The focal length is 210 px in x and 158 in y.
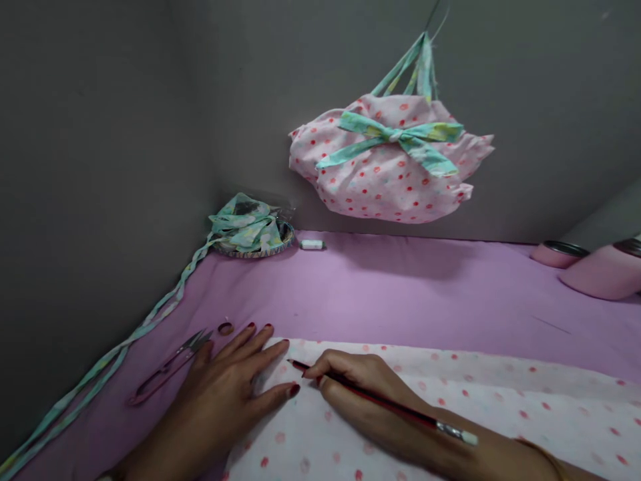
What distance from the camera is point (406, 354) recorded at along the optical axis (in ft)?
0.840

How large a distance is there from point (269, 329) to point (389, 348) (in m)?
0.150

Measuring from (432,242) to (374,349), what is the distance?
0.386 m

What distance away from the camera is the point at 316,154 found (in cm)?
30.1

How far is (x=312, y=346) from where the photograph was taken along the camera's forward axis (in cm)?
26.0

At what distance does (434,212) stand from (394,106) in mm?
182

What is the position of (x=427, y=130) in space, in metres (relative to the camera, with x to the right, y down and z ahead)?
(0.116, -0.160, 0.241)

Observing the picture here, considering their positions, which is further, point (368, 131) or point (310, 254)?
point (310, 254)

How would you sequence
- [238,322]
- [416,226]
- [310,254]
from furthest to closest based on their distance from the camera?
[416,226] > [310,254] > [238,322]

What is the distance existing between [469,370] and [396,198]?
0.925 ft

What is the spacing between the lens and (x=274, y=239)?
428 millimetres

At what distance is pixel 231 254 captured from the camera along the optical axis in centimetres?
38.2

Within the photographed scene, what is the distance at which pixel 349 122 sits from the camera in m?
0.252

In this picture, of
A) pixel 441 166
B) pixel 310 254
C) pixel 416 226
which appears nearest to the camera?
pixel 441 166

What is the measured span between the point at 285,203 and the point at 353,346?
36.9 cm

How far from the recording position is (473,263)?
47.1cm

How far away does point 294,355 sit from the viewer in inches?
9.88

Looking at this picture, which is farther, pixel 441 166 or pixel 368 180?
pixel 368 180

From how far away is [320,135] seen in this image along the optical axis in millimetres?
290

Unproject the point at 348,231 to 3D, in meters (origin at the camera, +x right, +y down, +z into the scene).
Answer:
(0.069, -0.032, 0.544)

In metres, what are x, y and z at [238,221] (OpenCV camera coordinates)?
(-0.167, -0.052, 0.407)

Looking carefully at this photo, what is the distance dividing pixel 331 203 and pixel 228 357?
297mm

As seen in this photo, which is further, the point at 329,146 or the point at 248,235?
the point at 248,235
